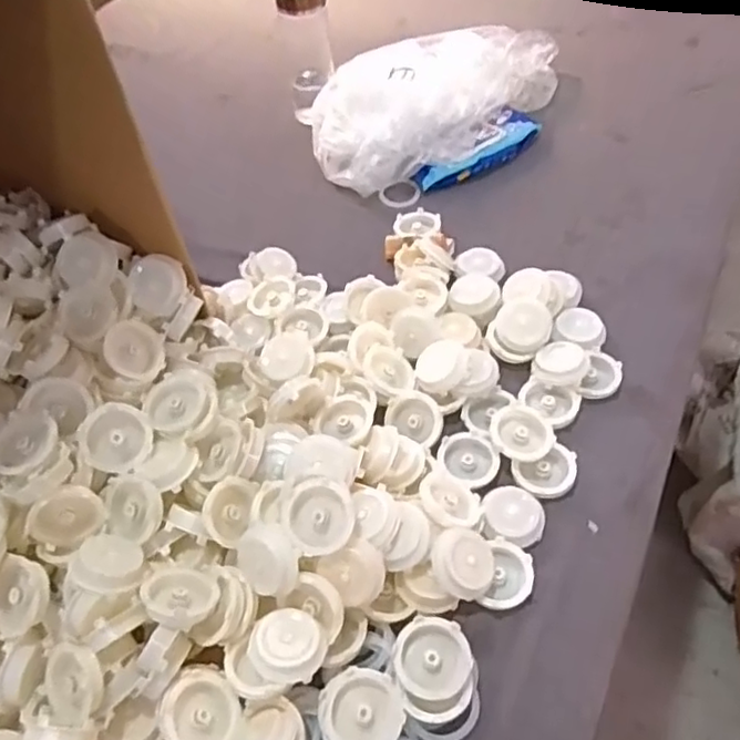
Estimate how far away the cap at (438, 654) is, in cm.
53.5
